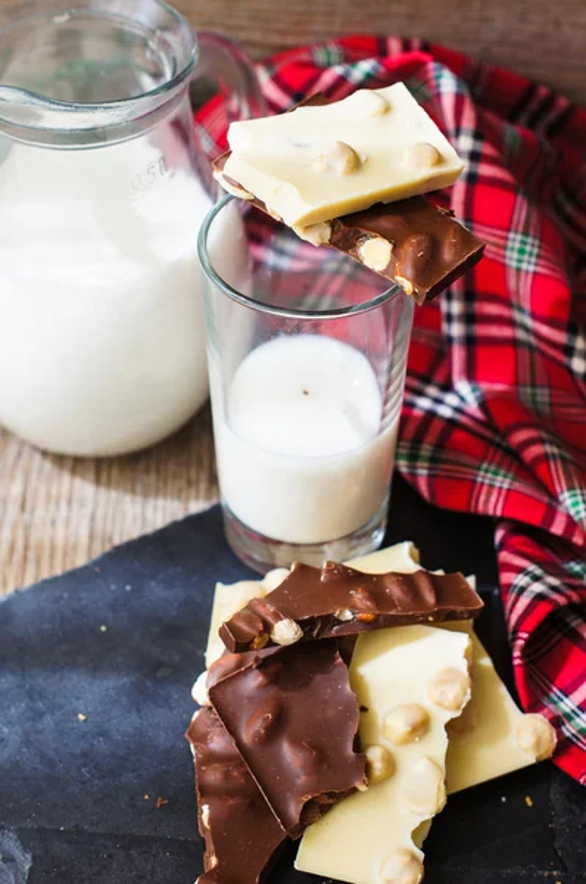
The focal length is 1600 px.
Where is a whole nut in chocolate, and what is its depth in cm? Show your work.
Location: (424, 788)
Opposite edges: (423, 758), (427, 815)
Size in pixels = √((427 - 423)² + (815 - 758)²) = 57 px
Actual size ≈ 1.8 cm
Depth = focal length × actual size / size in pixels = 1600 × 1.8 / 57 = 50.5 cm
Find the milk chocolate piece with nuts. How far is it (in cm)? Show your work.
Location: (387, 234)
Opposite edges: (214, 167), (470, 267)
Size in pixels = √((470 - 214)² + (267 - 167)²) = 275 px
Actual size ≈ 8.0 cm
Depth = focal length × actual size / size in pixels = 1600 × 8.0 / 275 = 46.5 cm
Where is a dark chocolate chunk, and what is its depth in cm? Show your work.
Location: (346, 606)
Opposite edges: (223, 623), (473, 591)
Size in pixels = √((473 - 223)² + (623 - 591)²) = 252 px
Actual size ≈ 8.1 cm
Depth = focal length × actual size / size in pixels = 1600 × 8.1 / 252 = 51.4 cm
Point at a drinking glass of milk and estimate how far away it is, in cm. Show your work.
Location: (299, 391)
Opposite edges: (281, 226), (320, 562)
Size in pixels = √((320 - 281)² + (562 - 226)²) = 338 px
Actual size ≈ 11.5 cm
Depth = focal length × actual size / size in pixels = 1600 × 11.5 / 338 = 54.4 cm
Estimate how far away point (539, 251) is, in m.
0.617
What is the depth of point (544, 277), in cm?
61.3
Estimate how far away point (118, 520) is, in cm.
59.8
